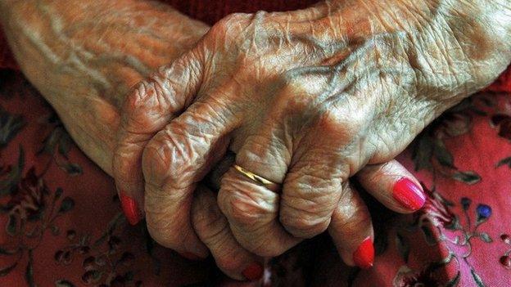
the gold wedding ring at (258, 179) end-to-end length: 2.0 centimetres
